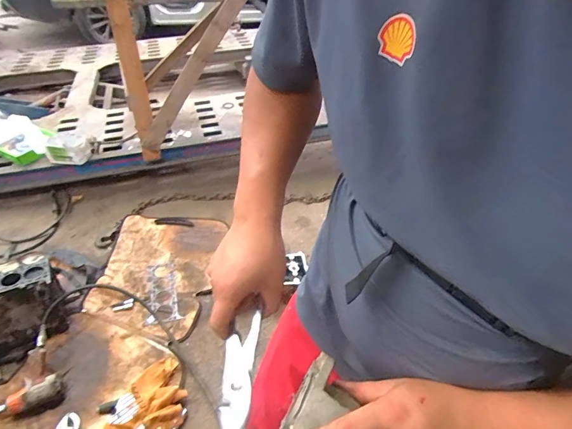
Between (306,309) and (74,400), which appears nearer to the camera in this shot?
(306,309)

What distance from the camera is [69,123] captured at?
2.226 meters

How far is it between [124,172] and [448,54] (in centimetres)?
209.3

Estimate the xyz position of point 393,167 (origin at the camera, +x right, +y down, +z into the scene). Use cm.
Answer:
(7.7, -3.4, 26.5)

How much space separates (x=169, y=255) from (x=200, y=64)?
0.957 metres

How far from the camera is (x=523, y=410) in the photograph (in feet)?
1.013

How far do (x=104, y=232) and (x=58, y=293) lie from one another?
52.2 centimetres

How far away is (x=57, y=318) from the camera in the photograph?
4.424 ft

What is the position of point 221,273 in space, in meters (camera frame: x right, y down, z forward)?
(-0.072, 0.065, 0.394)

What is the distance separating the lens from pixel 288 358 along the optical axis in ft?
1.829

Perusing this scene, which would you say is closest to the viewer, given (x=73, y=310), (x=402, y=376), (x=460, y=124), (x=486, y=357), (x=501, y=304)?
(x=460, y=124)

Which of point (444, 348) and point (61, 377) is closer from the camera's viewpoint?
point (444, 348)

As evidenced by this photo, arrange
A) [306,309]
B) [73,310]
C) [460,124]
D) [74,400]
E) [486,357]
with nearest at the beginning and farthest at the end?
[460,124]
[486,357]
[306,309]
[74,400]
[73,310]

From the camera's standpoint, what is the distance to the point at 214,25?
1.701 metres

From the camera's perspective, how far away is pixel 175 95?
1760mm

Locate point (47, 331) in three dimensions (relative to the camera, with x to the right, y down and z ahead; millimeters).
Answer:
(-906, 445, 1299)

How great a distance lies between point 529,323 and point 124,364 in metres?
1.369

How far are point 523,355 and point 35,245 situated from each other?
206.1 cm

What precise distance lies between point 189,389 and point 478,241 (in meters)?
1.243

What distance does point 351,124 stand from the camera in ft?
0.943

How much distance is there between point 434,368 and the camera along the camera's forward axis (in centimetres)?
33.1

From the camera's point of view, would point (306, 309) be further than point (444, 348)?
Yes

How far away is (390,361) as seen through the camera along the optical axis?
1.190 feet
